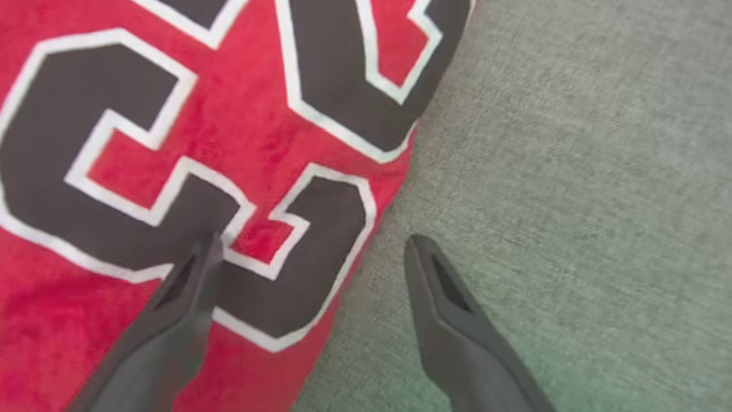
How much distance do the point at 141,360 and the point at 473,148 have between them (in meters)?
0.092

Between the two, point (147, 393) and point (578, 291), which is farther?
point (578, 291)

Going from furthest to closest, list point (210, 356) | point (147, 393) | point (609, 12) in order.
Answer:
point (609, 12) > point (210, 356) > point (147, 393)

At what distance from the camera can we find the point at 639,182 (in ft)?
0.396

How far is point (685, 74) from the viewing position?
0.414ft

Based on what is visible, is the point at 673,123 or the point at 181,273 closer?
the point at 181,273

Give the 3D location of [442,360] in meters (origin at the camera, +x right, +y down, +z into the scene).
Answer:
(0.013, 0.026, 0.085)

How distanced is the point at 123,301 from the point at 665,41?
0.149 metres

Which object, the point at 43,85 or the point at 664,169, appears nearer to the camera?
the point at 43,85

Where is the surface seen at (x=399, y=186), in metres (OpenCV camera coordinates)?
(0.008, -0.005, 0.118)

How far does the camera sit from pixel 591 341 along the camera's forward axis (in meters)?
0.114

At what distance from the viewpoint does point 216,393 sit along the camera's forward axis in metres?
0.100

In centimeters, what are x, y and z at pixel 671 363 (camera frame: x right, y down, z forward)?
(6.5, 3.4, 11.1)

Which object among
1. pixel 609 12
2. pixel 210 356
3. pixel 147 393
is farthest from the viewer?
pixel 609 12

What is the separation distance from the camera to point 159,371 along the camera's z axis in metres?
0.072

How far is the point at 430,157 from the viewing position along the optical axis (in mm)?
127

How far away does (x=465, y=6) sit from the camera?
10.2 cm

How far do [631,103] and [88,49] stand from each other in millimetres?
128

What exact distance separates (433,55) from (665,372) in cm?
8.5

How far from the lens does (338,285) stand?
11.0cm

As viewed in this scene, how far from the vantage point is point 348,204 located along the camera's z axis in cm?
10.6

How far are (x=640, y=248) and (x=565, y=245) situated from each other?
0.053 ft

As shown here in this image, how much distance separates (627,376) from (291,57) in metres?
0.099
